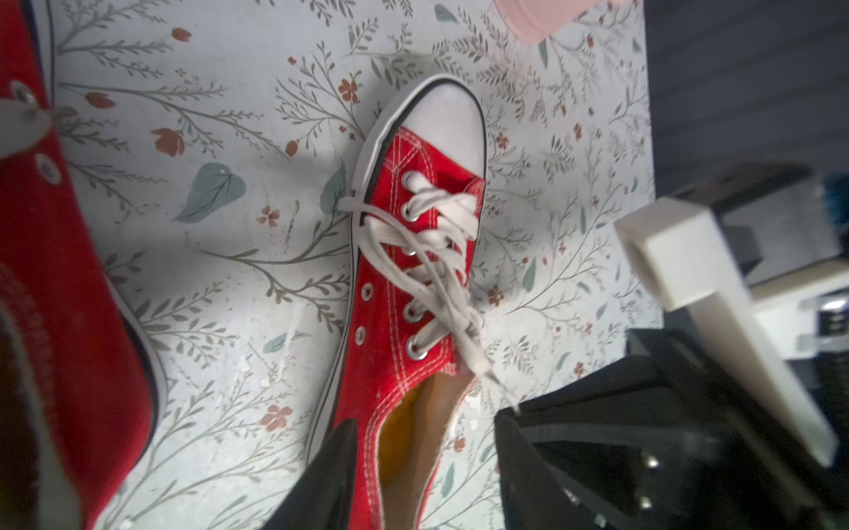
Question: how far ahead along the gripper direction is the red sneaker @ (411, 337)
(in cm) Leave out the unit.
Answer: 4.3

